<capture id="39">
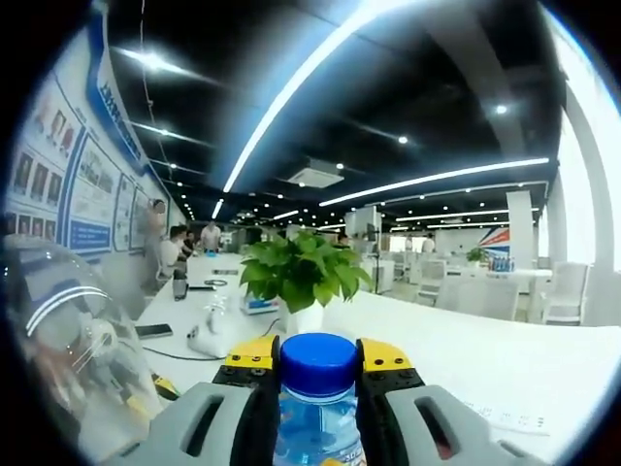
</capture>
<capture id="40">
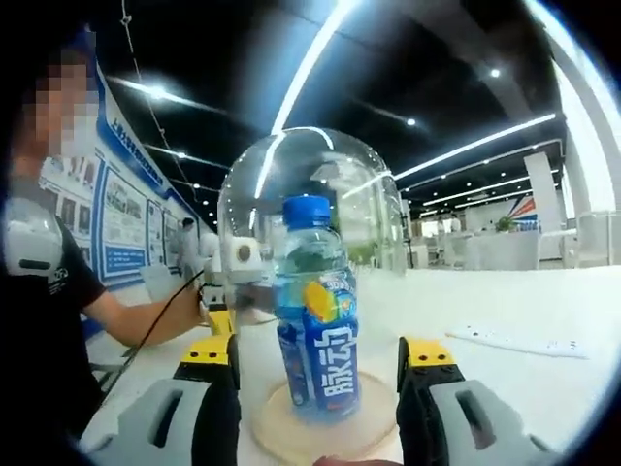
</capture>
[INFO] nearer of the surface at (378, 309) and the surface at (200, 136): surface at (378, 309)
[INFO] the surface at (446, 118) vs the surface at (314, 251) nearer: surface at (314, 251)
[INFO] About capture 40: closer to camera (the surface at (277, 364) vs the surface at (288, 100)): surface at (277, 364)
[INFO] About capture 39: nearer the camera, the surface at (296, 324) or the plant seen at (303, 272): plant seen at (303, 272)
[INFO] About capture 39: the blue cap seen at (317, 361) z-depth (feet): 0.3
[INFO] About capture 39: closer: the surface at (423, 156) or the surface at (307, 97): surface at (307, 97)
